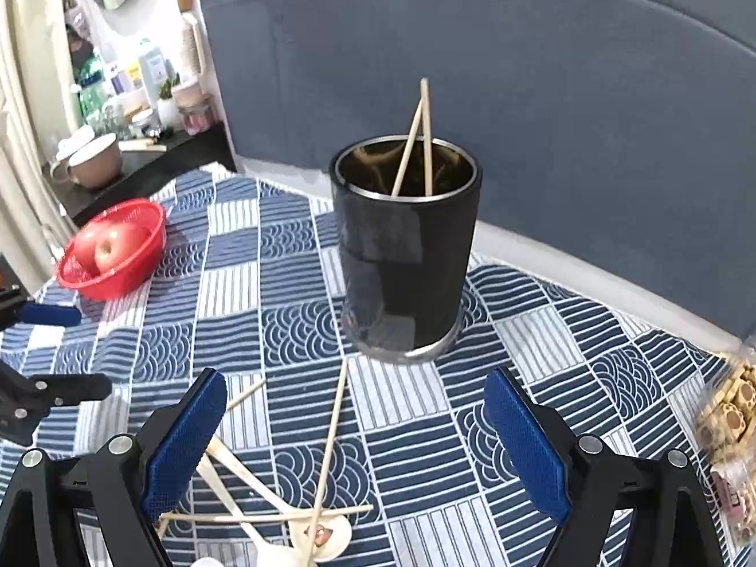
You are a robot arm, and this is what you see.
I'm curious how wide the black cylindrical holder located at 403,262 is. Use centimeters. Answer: About 9.3 centimeters
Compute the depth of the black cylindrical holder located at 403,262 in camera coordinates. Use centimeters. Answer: About 22.6 centimeters
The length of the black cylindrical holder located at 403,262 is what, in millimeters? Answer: About 161 millimeters
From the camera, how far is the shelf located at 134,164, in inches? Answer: About 21.4 inches
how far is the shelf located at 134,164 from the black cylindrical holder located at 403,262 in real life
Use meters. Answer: About 0.574 meters
